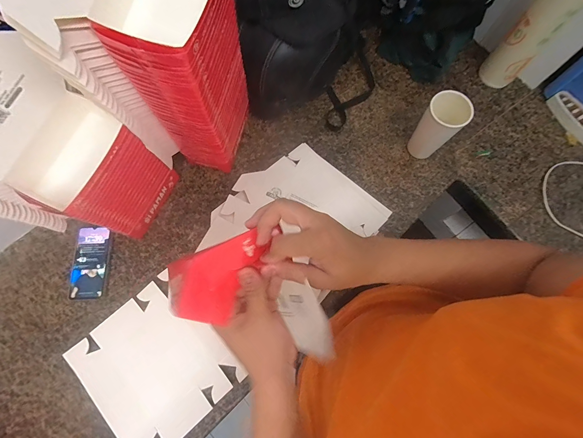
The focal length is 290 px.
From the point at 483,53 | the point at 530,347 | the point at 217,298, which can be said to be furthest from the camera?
the point at 483,53

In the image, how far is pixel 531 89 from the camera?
79.1 centimetres

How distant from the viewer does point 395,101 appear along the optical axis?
783 millimetres

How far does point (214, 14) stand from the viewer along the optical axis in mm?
395

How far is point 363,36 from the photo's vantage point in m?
0.805

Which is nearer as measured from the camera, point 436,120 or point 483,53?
point 436,120

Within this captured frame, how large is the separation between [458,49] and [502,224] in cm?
48.8

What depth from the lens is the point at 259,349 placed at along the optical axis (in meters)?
0.308

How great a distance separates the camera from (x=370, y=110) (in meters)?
0.777

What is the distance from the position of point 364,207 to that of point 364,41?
0.456 metres

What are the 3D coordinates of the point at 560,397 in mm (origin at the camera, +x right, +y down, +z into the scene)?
(170, 112, 185)

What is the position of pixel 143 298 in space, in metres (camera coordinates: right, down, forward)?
(-0.324, 0.173, 0.639)

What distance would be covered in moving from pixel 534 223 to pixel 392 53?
56.5 cm

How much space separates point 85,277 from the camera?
25.46 inches

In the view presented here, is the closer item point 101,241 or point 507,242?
point 507,242

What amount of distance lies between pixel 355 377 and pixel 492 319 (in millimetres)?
154

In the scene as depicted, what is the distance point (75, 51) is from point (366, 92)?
0.648 meters

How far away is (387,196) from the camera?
713 millimetres

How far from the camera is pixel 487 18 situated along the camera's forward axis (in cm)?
72.0

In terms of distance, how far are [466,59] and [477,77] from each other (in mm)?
62

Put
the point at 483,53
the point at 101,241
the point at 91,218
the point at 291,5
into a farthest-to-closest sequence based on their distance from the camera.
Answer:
the point at 483,53 > the point at 101,241 > the point at 291,5 > the point at 91,218

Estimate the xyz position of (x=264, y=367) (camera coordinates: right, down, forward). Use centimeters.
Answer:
(-2.9, 15.5, 30.7)

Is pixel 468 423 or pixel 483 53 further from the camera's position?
pixel 483 53
